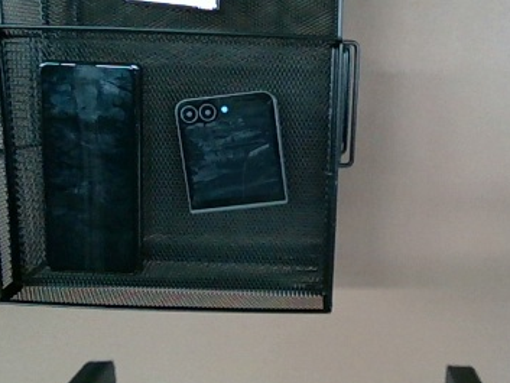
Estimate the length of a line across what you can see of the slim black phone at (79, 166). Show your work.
True span ≈ 7.5 cm
Edge pixels: (44, 166), (139, 166)
Apparent span = 139 − 44 = 95 px
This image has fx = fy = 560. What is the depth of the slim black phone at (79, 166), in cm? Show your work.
Depth = focal length × true span / apparent span = 560 × 7.5 / 95 = 44.2 cm
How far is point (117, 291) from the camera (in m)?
0.423
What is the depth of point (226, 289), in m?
0.439
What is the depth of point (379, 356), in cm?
58.8
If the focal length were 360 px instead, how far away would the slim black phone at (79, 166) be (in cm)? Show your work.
Depth = focal length × true span / apparent span = 360 × 7.5 / 95 = 28.4 cm
